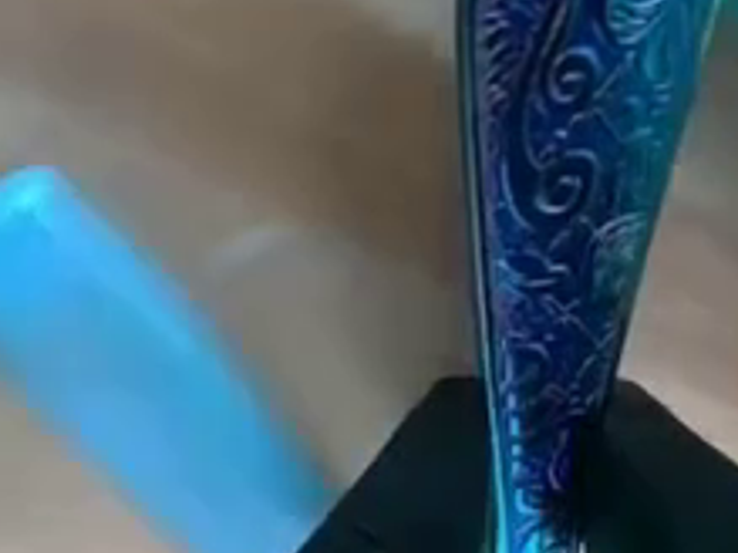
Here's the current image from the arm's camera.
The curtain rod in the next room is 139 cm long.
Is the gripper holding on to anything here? It seems to be holding a shiny blue and purple piece with engraved swirls.
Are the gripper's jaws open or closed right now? They look closed around something between them.
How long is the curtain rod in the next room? 139 cm
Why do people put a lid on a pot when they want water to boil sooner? The lid traps heat and steam, so the water warms up faster.
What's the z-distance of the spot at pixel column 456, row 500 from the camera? Approx. 7.8 cm.
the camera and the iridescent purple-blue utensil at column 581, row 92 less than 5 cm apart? No.
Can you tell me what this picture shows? It is a close-up of a shiny, blue-purple, swirl-engraved object at a black gripper, with a blurry bright blue object to the left and a blurry brownish background.
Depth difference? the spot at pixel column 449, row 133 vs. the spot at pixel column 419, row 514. Approx. 2.1 cm.
